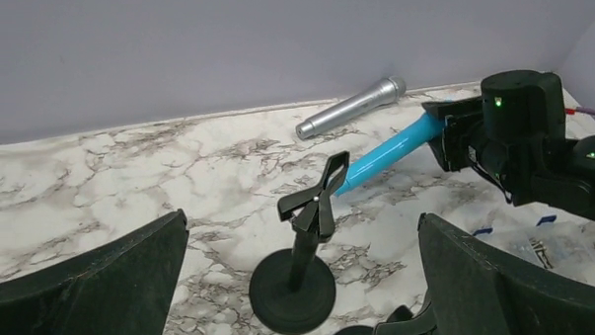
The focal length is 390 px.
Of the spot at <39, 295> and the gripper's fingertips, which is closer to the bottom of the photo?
the spot at <39, 295>
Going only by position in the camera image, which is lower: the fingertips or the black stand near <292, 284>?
the black stand near <292, 284>
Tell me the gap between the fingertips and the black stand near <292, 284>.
33.9 cm
